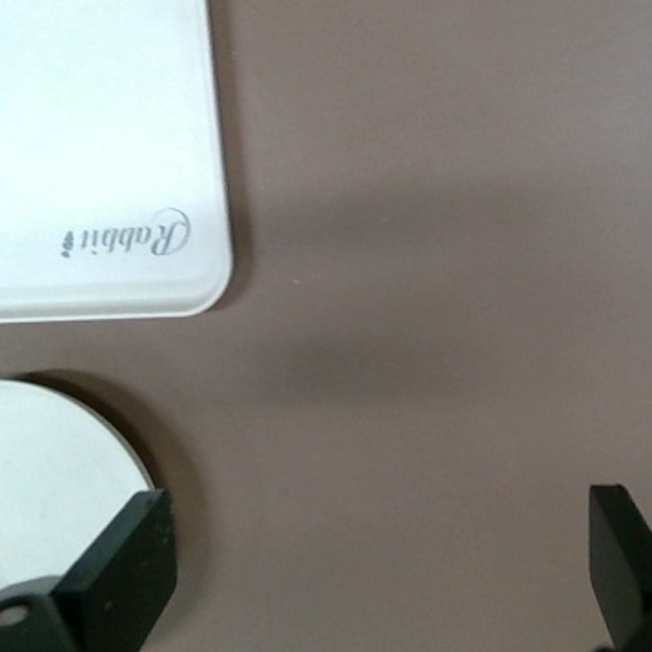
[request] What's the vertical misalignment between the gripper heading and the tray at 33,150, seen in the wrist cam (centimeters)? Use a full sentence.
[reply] The TCP, moving up or down in the tool frame to center on the tray at 33,150, needs to go 8.5 cm up.
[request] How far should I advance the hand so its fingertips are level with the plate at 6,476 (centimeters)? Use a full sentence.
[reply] The forward distance from the fingertips along the gripper's axis to the plate at 6,476 is 28.6 cm.
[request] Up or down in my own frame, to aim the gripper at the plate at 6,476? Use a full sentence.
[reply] In the gripper's own frame, the vertical direction toward the plate at 6,476 is down.
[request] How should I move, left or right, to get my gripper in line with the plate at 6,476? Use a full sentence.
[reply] Relative to the gripper, the plate at 6,476 is on the left.
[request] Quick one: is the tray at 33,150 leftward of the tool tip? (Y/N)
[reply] Y.
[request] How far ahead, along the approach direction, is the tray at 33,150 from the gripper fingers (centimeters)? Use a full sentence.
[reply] The approach depth from the fingertips to the tray at 33,150 is about 27.3 cm.
